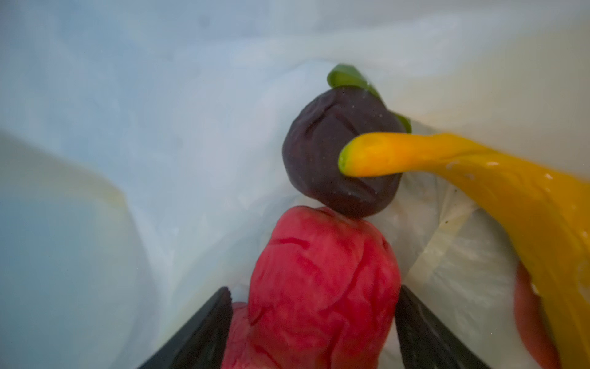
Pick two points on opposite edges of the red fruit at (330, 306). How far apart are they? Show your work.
Physical size ~ 5.7 cm
Edges: (251, 279), (390, 327)
Apparent size = sqrt((390 - 251)**2 + (327 - 279)**2) = 147 px
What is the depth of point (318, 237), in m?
0.082
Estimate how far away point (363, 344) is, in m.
0.072
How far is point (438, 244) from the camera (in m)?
0.106
